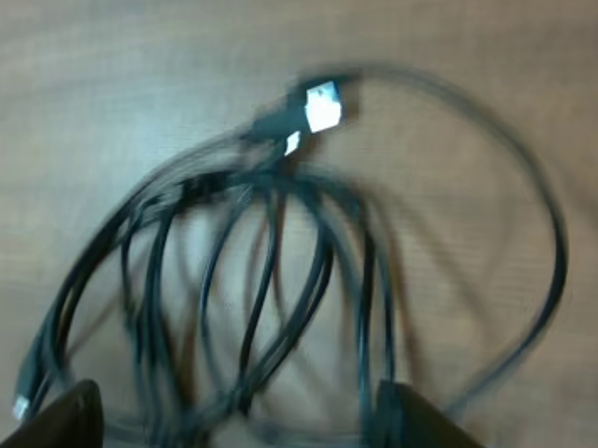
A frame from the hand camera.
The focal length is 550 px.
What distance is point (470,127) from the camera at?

Roughly 20.6 centimetres from the viewpoint.

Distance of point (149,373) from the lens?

About 25.2 centimetres.

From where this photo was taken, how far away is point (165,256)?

25.6 centimetres from the camera.

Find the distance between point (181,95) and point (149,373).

It comes to 13.5 centimetres.

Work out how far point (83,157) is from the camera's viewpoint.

28.8 centimetres.

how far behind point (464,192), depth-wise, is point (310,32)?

Close to 3.4 centimetres.

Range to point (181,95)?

It's 26.5 centimetres away.

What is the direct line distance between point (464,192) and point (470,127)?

About 2.5 centimetres.

